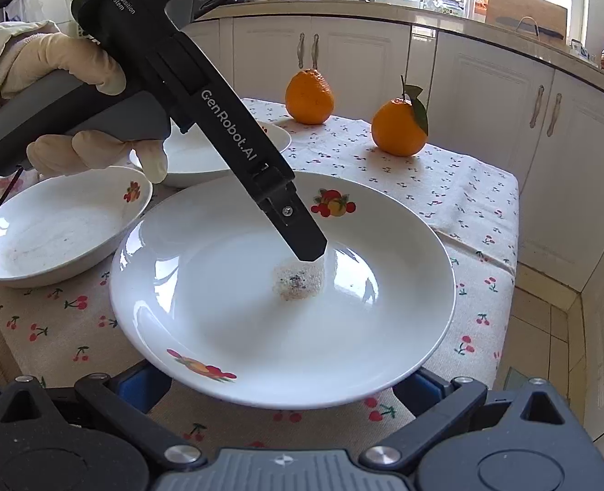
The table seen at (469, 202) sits 14 inches from the camera.
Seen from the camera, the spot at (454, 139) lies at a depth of 39 inches.
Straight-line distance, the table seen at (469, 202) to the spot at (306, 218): 11 inches.
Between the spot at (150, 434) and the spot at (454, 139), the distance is 45 inches.
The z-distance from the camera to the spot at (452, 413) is 3 inches.
